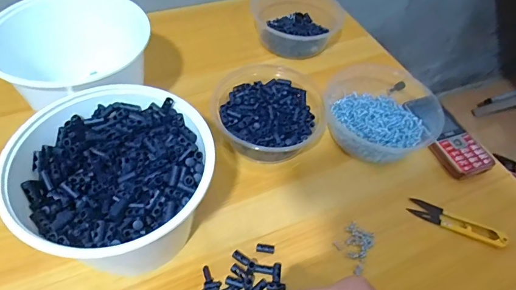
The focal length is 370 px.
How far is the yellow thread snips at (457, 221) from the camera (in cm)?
42.3
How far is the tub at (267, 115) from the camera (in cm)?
46.7
